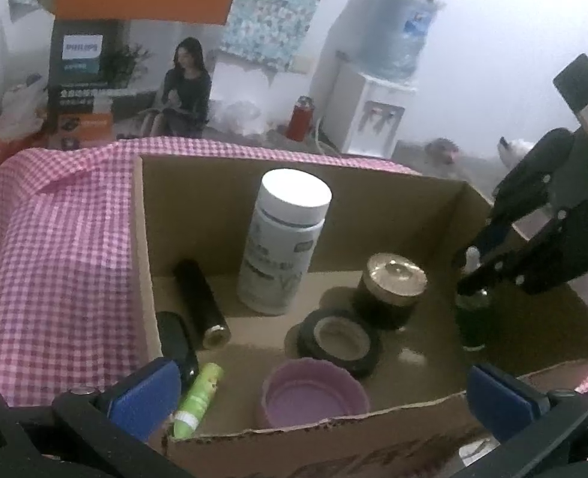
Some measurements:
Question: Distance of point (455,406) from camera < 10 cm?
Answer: no

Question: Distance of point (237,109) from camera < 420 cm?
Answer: yes

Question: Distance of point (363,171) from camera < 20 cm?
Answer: no

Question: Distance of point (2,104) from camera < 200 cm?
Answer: yes

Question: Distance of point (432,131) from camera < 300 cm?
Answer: yes

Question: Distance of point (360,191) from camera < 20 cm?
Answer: no

